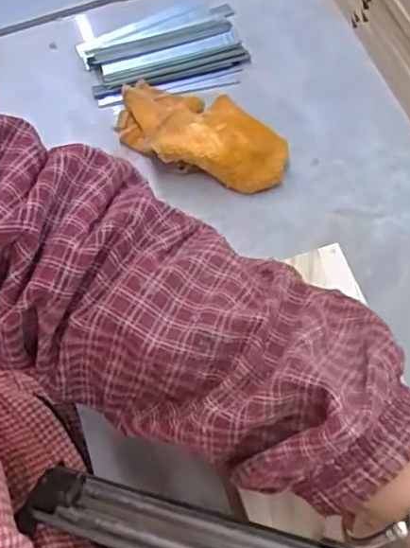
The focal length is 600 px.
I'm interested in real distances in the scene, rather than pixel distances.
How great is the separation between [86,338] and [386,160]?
0.316 m

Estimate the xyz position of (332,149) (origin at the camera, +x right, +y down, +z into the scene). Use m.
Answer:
(0.097, -0.096, 0.458)

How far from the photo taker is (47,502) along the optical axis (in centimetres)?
29.9

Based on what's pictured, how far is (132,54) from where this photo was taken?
492 millimetres

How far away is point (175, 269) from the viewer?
0.730 feet

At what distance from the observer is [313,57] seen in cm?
49.5

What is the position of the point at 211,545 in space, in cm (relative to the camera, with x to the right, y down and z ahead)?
(0.3, 12.4, 27.3)

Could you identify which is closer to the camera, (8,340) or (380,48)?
(8,340)

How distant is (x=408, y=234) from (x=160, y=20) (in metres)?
0.281

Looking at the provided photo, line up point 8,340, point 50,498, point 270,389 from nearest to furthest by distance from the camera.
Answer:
1. point 270,389
2. point 8,340
3. point 50,498

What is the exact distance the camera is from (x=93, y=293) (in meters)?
0.219

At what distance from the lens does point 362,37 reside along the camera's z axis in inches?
19.77

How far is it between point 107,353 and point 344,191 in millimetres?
274

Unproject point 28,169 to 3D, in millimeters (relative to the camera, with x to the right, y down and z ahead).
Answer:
(-66, -39, 221)

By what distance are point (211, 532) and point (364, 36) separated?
1.339ft

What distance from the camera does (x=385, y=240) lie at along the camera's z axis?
0.425m

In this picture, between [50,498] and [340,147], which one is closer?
[50,498]

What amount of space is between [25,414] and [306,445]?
22.0 centimetres

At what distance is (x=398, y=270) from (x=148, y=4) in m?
0.326

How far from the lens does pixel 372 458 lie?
7.94 inches

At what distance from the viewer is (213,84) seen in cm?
48.8

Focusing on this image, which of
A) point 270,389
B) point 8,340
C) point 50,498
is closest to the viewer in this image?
point 270,389
